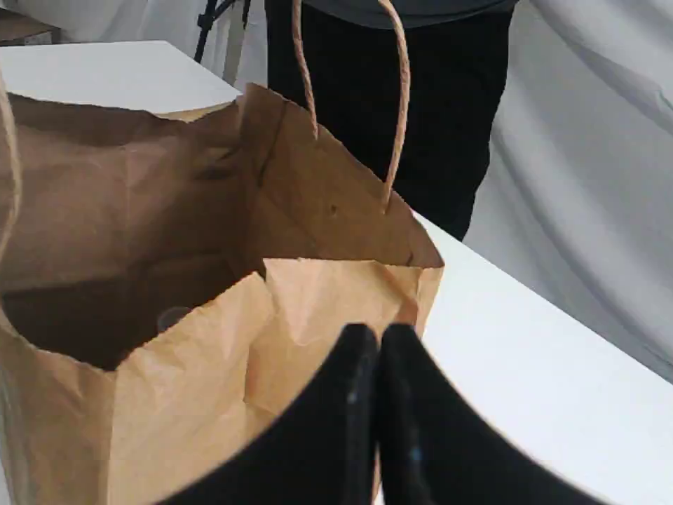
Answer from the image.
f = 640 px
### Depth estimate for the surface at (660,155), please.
102.3 cm.

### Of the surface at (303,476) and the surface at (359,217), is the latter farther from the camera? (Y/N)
Y.

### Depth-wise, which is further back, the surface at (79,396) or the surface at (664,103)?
The surface at (664,103).

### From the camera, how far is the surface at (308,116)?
35.6 cm.

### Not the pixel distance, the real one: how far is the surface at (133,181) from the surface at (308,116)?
11.5 cm.

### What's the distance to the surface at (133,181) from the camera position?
38.9 cm.

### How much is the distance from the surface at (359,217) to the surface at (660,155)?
87.7 cm.

